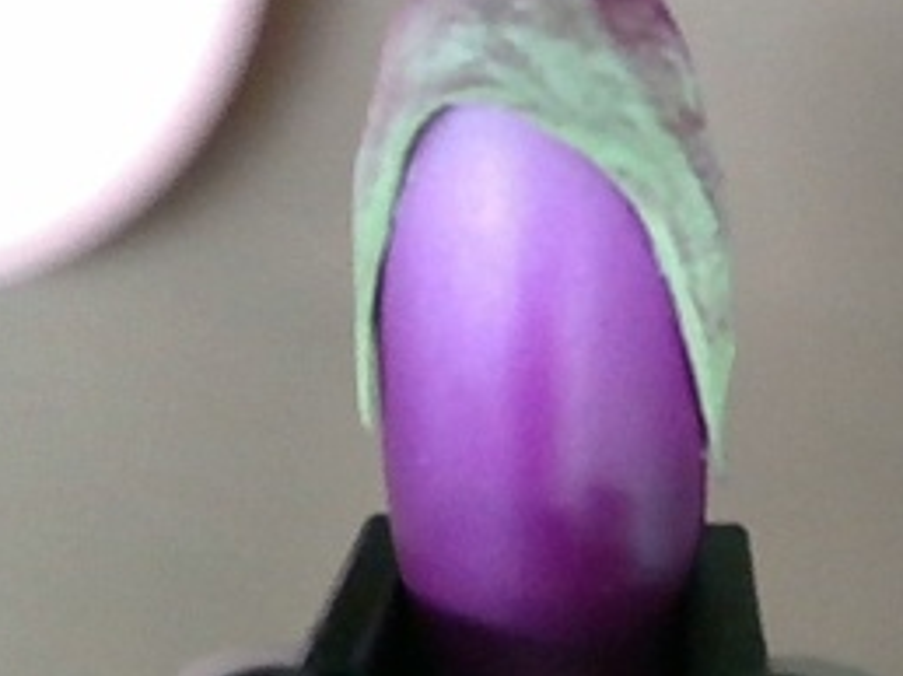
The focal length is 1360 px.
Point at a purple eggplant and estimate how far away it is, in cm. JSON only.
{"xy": [537, 183], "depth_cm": 10.8}
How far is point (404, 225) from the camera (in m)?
0.11
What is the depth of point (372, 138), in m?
0.12
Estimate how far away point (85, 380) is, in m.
0.33
